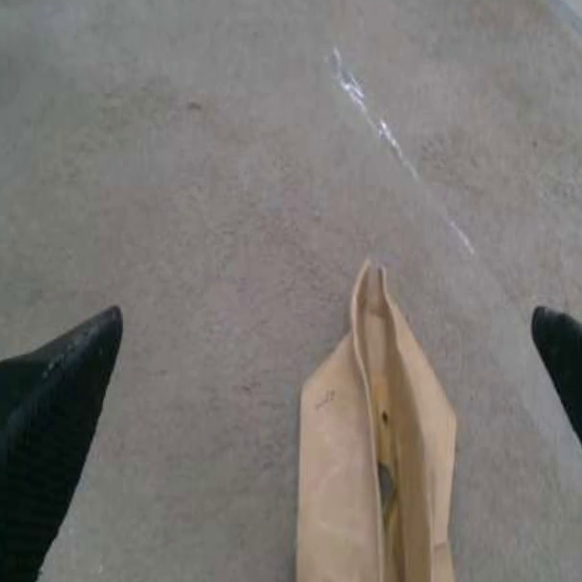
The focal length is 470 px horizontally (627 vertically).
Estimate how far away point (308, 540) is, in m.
0.246
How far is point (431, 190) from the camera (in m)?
0.409
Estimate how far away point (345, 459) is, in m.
0.267
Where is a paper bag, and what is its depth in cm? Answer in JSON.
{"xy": [376, 478], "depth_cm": 25.2}
